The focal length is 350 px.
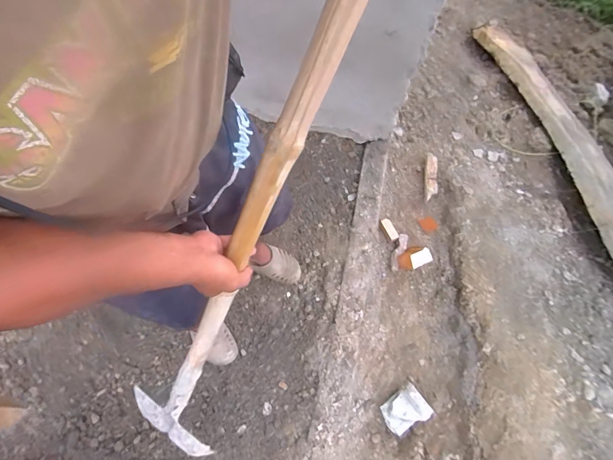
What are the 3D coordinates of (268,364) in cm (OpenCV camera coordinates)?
(-12.8, 45.1, 116.3)

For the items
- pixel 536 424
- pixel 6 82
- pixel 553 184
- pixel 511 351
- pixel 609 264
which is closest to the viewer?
pixel 6 82

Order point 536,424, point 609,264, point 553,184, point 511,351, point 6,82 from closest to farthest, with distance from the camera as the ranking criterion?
point 6,82 < point 536,424 < point 511,351 < point 609,264 < point 553,184

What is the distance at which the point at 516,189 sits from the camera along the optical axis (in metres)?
1.475

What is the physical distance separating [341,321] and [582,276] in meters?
0.855

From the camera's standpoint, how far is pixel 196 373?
70.2 cm

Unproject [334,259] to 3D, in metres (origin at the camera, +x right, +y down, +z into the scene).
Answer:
(0.107, 0.111, 1.302)

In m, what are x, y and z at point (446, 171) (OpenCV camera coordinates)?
(0.618, -0.258, 1.522)

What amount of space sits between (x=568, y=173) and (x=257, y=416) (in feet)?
4.968

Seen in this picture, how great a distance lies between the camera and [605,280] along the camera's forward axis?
1.204 m

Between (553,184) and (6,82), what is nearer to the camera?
(6,82)

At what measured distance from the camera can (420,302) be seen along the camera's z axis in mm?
1323

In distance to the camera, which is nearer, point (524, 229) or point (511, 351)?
point (511, 351)

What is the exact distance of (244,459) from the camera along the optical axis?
3.428ft

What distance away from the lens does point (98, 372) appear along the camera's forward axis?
3.744 feet

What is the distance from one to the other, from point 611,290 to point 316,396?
106.1 centimetres

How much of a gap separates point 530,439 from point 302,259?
87.0 cm

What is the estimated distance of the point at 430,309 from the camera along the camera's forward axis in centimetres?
130.5

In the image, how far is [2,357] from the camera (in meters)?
1.147

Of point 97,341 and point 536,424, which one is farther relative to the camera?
point 97,341

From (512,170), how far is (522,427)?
3.415 ft

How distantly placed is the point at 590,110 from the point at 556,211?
80.5 centimetres

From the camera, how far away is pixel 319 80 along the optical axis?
1.269 ft
